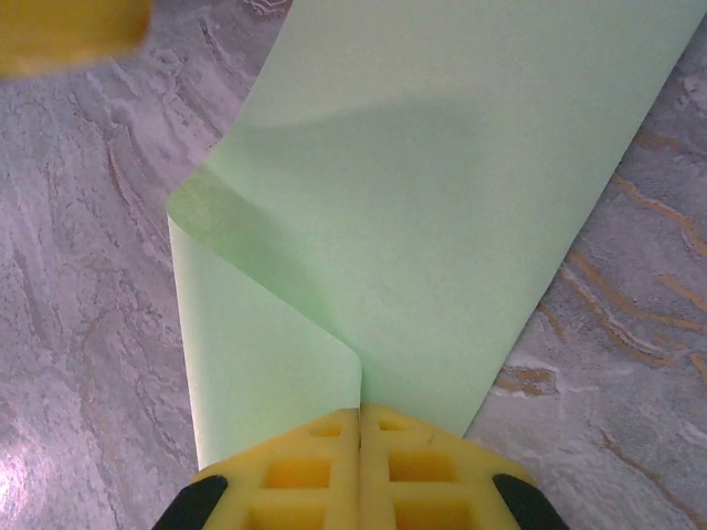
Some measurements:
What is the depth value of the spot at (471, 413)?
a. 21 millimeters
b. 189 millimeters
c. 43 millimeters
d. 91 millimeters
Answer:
d. 91 millimeters
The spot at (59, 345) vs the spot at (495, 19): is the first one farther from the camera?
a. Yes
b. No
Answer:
a. Yes
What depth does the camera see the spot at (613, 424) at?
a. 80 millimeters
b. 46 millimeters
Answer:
a. 80 millimeters
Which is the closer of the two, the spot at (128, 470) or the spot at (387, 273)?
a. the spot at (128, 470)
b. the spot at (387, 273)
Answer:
b. the spot at (387, 273)
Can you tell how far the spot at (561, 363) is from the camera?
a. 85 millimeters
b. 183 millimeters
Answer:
a. 85 millimeters
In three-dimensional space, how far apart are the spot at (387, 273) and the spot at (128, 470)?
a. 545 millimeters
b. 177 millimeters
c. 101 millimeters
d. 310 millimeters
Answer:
c. 101 millimeters
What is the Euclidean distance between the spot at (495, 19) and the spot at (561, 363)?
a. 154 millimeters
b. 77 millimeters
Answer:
b. 77 millimeters
